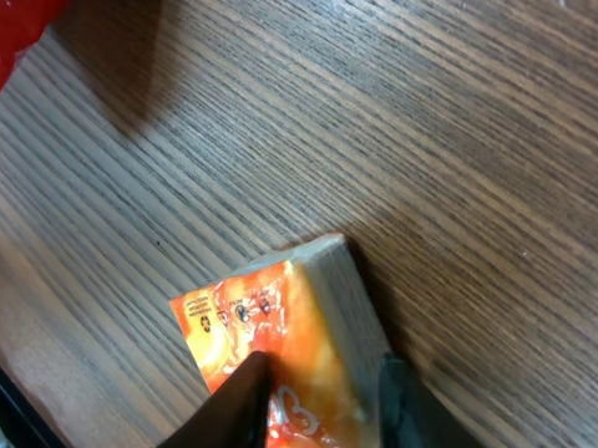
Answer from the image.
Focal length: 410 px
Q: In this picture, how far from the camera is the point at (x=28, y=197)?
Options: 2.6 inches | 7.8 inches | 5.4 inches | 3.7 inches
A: 7.8 inches
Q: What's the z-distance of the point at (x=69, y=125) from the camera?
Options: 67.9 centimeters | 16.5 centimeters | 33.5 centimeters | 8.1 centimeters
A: 16.5 centimeters
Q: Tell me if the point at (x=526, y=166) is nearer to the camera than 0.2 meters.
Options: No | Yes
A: Yes
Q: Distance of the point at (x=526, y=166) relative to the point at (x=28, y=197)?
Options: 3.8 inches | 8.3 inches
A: 8.3 inches
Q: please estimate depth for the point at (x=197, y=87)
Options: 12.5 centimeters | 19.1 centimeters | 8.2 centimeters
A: 12.5 centimeters
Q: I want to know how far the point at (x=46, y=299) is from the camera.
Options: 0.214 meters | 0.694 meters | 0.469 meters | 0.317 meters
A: 0.214 meters
